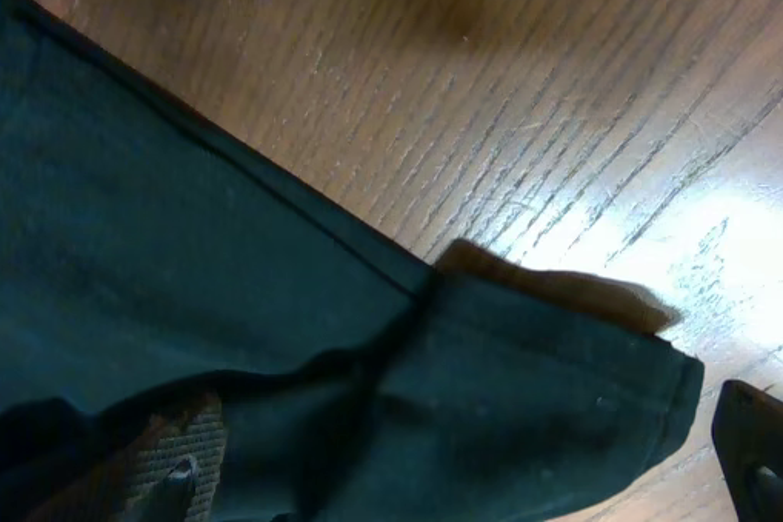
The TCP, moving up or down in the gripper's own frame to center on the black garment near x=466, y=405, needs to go 5 centimetres down.
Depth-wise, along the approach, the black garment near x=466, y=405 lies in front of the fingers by 6 centimetres.
